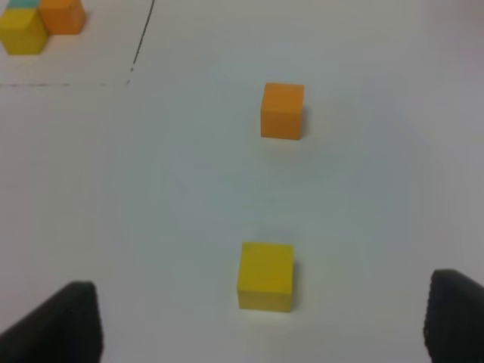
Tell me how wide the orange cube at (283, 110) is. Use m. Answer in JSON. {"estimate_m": 0.033}
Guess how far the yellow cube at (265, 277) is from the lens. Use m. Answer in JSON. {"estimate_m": 0.288}
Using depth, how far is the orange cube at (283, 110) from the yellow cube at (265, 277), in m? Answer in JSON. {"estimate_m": 0.144}
